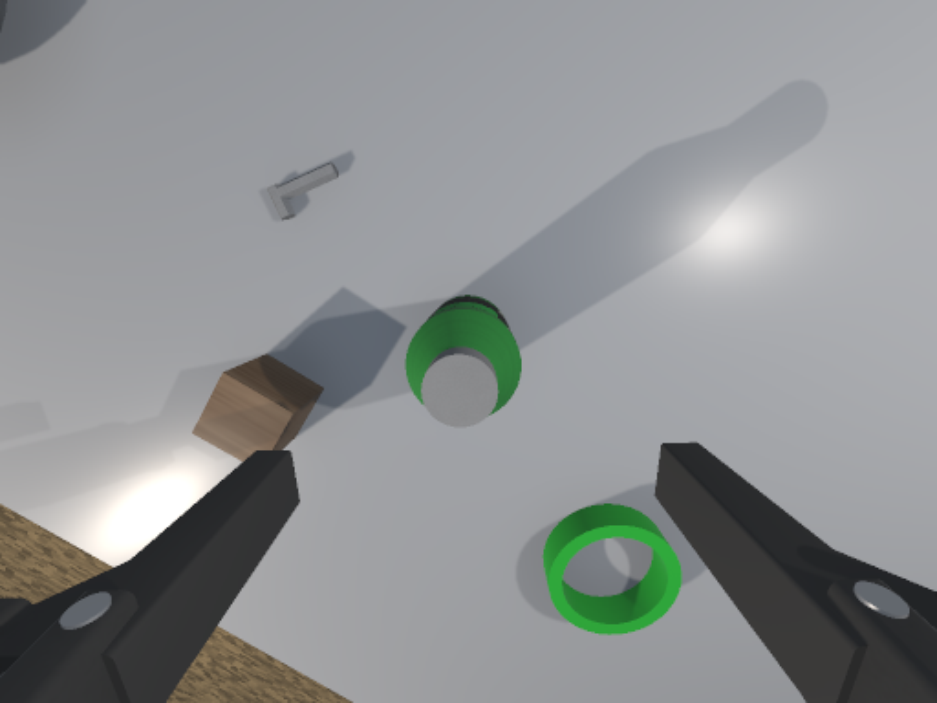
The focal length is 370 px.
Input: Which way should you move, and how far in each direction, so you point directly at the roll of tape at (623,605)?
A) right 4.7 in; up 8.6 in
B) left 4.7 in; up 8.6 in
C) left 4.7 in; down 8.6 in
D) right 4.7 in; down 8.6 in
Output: D
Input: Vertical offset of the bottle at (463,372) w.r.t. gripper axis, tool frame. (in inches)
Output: Up 0.2 in.
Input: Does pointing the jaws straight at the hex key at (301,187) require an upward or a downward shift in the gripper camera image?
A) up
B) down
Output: A
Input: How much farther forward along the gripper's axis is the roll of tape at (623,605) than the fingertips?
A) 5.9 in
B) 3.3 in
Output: A
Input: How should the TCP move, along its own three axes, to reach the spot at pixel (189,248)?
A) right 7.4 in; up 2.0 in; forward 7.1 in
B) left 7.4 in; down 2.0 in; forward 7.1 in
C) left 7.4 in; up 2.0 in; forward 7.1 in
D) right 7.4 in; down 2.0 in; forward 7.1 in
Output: C
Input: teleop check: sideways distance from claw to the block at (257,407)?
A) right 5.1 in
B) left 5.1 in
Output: B
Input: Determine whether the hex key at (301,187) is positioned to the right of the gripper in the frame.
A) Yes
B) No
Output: B
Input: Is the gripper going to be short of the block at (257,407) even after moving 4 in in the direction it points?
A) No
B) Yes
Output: B
